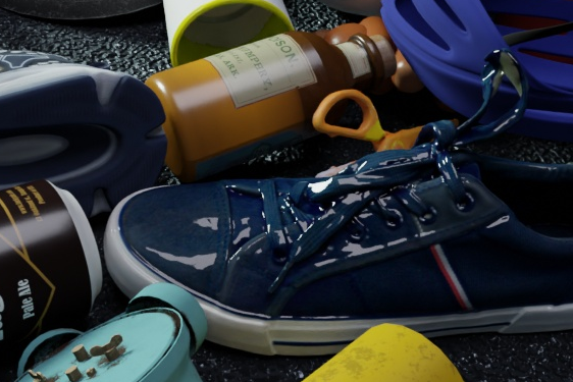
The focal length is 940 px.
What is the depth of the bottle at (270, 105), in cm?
58.1
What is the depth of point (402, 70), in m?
0.638
